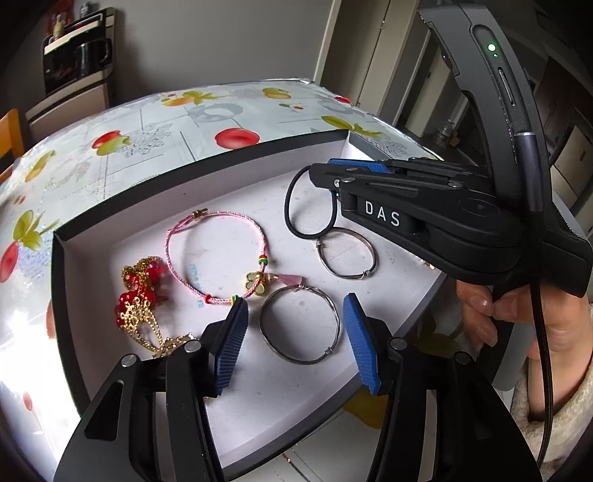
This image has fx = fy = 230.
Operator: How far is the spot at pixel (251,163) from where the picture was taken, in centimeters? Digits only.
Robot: 18.0
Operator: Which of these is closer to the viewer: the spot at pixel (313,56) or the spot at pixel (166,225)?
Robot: spot at pixel (166,225)
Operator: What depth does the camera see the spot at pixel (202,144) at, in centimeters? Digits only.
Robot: 23.5
